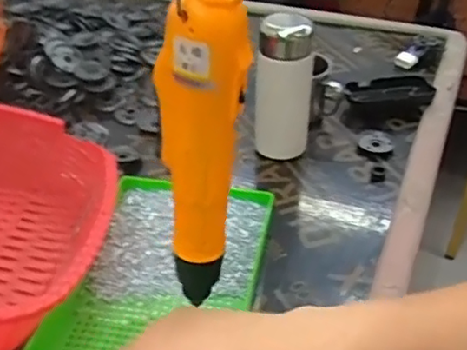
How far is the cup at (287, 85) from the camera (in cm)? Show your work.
Opposite edges: (289, 12), (277, 161)
Physical span ≈ 15.6 cm
Span in pixels = sqrt((289 - 277)^2 + (161 - 12)^2) = 149 px
Focal length ≈ 600 px
Distance from the camera = focal length * physical span / span in pixels = 600 * 15.6 / 149 = 62.8 cm
